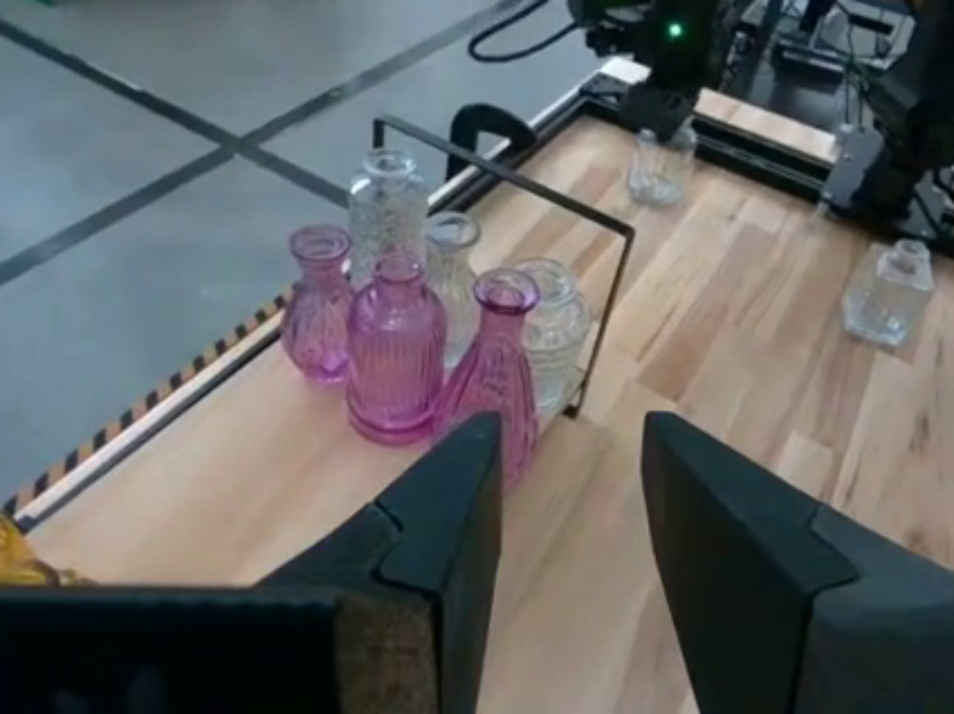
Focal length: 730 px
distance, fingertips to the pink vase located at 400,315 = 32.3 cm.
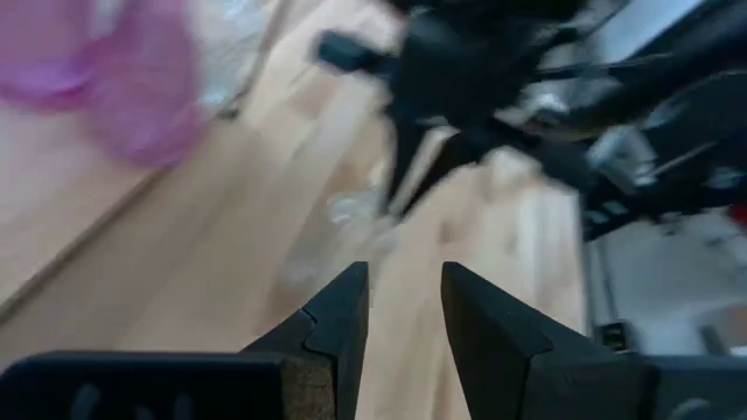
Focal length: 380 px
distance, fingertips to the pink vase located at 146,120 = 20.1 cm.
